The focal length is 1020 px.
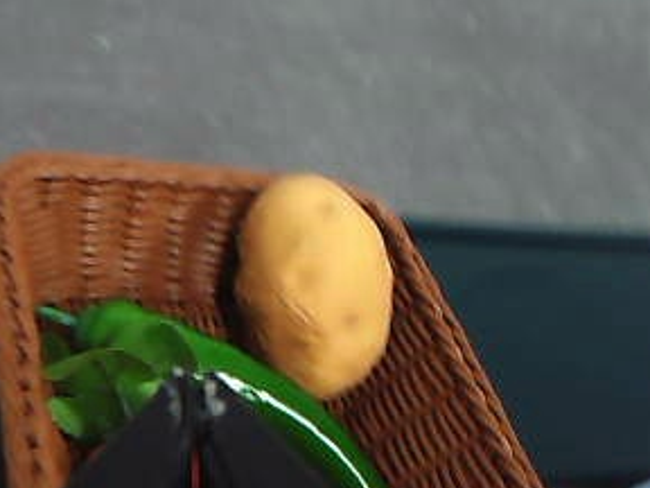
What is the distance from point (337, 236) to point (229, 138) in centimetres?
17.1

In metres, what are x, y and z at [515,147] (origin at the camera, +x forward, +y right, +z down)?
(0.691, 0.124, -0.063)

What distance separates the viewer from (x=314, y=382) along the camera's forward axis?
41.7 cm

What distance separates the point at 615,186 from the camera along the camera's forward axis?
0.709 m

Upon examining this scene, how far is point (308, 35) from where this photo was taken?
2.256 feet

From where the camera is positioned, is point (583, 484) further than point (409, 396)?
Yes

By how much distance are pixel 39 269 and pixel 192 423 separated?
31.1 centimetres

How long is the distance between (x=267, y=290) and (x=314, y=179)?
2.16 inches

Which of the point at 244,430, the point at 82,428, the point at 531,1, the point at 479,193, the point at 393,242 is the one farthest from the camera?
the point at 531,1

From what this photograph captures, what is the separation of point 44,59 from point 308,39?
0.658ft

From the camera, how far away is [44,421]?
315mm

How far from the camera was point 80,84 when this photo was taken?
549mm

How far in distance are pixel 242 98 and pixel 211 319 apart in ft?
0.624

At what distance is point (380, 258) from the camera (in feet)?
1.414

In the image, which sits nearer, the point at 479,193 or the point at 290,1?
the point at 479,193

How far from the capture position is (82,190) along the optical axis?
0.408 meters

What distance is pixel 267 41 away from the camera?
66.2 centimetres

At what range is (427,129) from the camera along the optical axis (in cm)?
66.3

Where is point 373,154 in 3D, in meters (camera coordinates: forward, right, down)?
(0.618, 0.029, -0.053)

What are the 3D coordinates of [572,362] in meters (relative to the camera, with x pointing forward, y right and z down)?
(0.550, 0.125, 0.060)

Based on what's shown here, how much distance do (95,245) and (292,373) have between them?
3.86 inches

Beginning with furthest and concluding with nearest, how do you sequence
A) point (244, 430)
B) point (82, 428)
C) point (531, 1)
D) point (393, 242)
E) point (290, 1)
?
1. point (531, 1)
2. point (290, 1)
3. point (393, 242)
4. point (82, 428)
5. point (244, 430)

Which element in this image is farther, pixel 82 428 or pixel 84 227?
pixel 84 227
